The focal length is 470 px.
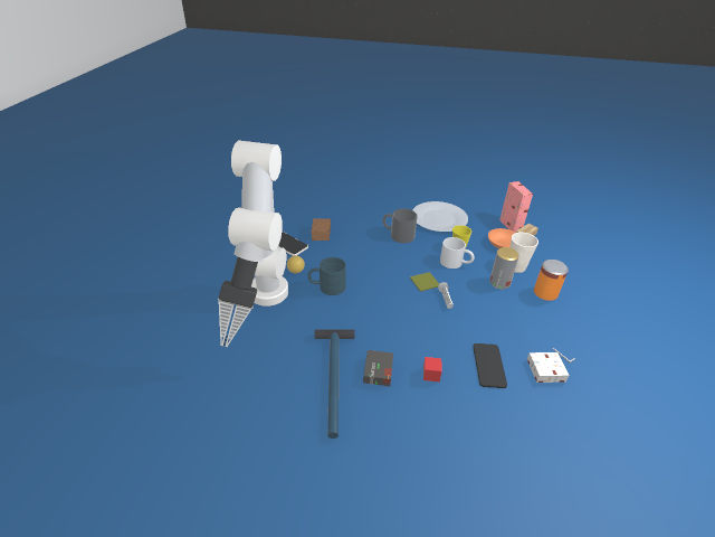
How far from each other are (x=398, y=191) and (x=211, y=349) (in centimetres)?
104.7

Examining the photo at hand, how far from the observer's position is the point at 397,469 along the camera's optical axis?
3.295ft

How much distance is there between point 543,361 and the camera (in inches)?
47.81

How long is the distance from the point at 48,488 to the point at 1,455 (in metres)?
0.151

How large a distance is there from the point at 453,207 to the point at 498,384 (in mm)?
850

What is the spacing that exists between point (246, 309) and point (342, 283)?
0.369m

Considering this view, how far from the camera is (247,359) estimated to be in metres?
1.229

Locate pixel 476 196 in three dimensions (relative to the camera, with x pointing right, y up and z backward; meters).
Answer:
(0.494, 0.299, -1.944)

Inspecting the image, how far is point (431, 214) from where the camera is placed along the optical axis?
181.6 cm

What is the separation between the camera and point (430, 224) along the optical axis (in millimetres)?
1759

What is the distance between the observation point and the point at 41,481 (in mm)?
963

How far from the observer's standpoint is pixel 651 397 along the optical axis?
1.169 m

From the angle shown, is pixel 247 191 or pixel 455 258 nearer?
pixel 247 191

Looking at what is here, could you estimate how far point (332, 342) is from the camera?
4.105 feet

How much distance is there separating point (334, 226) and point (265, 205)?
642 mm

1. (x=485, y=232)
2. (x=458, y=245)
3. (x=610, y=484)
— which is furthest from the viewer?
(x=485, y=232)

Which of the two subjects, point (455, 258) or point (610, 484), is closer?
point (610, 484)

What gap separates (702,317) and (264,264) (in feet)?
4.296

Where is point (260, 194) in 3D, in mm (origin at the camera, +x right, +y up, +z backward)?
(-230, 177, -1113)

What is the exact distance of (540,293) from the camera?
1.440 meters

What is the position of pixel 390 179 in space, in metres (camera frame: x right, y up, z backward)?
(0.144, 0.387, -2.040)

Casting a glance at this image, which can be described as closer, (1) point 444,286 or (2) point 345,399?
(2) point 345,399

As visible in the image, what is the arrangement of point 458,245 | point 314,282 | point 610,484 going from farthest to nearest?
point 458,245
point 314,282
point 610,484
